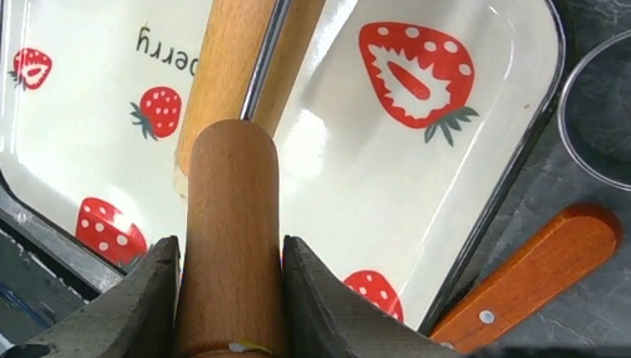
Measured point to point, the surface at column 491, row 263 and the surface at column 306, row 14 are 6 inches apart.
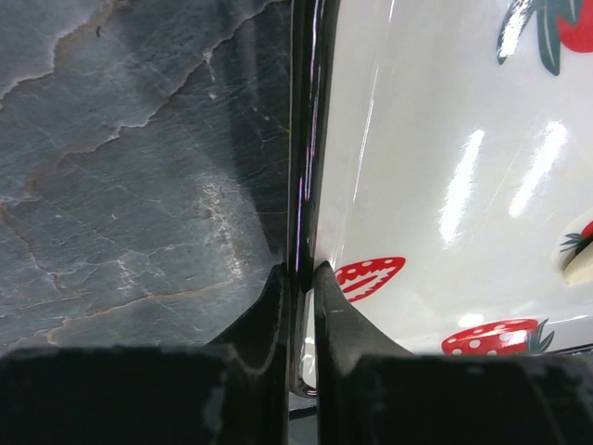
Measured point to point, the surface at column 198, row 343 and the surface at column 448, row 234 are 5 inches apart.
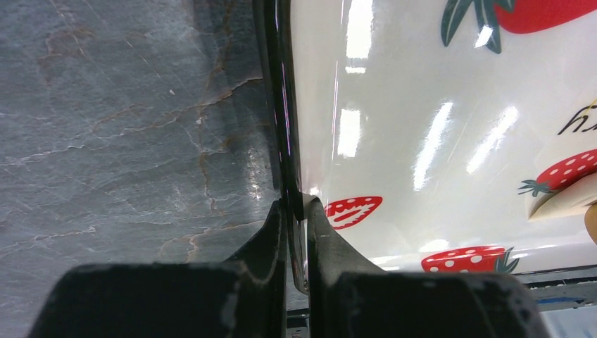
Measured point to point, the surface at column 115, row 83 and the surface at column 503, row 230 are 9 inches apart.
